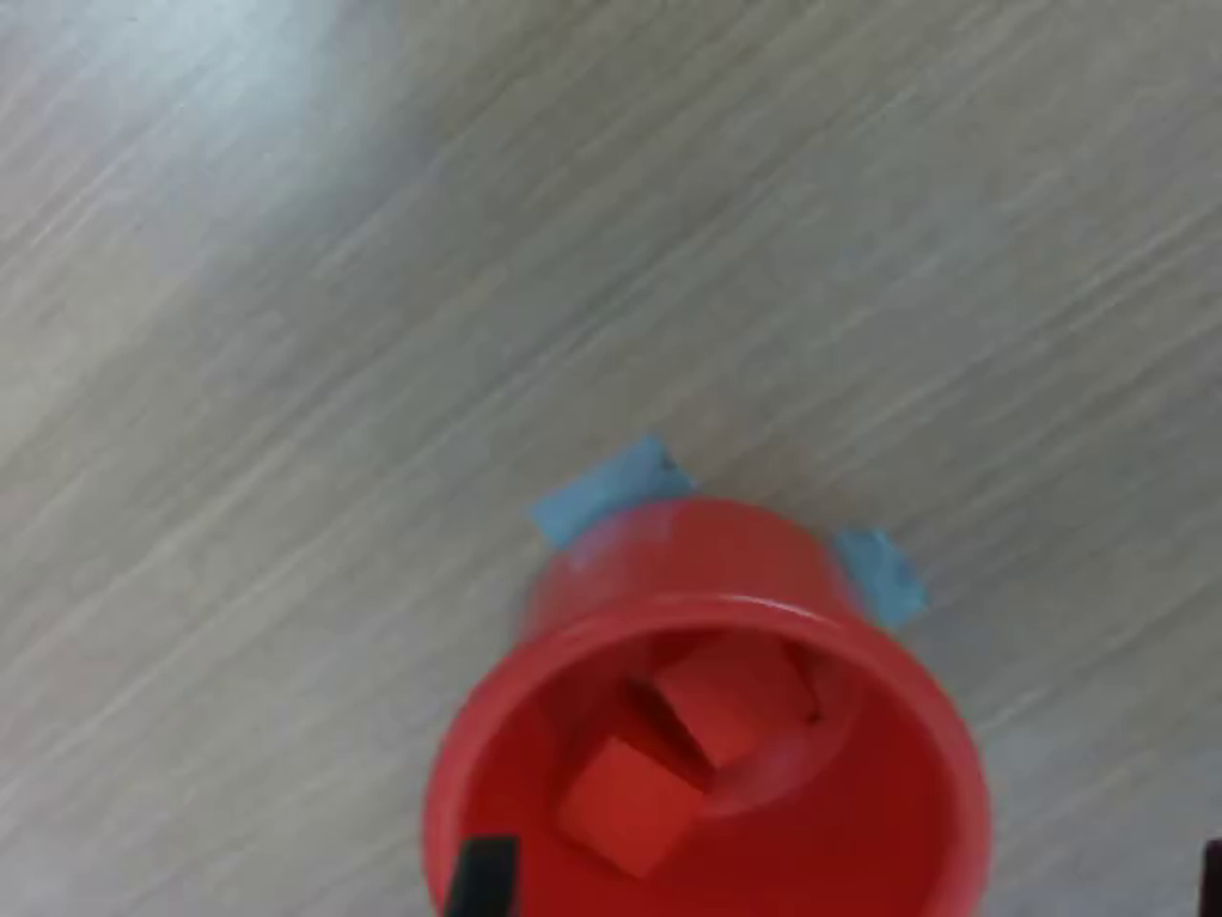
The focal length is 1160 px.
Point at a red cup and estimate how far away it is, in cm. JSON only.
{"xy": [860, 820], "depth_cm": 24.8}
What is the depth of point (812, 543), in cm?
24.7
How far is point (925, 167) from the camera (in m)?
0.233
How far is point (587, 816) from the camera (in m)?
0.247
